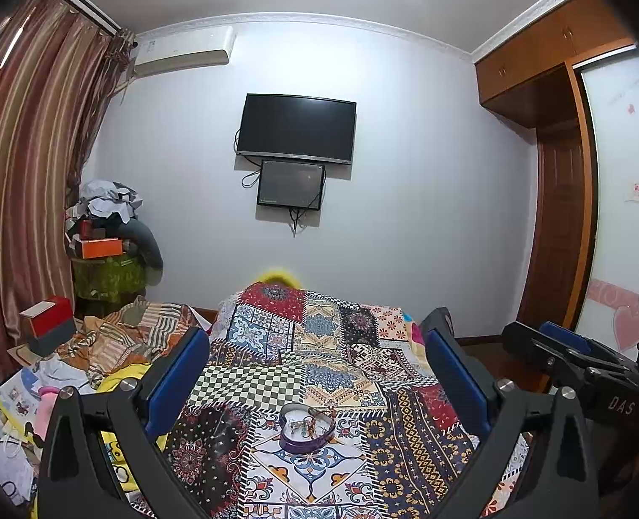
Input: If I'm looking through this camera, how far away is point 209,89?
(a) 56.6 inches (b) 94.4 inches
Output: a
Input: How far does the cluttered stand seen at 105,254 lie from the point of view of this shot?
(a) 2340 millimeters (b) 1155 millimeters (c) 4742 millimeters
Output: b
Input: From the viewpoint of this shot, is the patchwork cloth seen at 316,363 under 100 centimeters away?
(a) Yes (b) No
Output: a
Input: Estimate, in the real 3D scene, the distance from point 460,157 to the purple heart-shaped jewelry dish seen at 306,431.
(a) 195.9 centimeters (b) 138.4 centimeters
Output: a
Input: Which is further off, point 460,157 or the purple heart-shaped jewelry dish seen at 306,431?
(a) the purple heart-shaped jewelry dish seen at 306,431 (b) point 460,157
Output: b
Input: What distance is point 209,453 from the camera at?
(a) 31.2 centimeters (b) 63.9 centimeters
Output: a
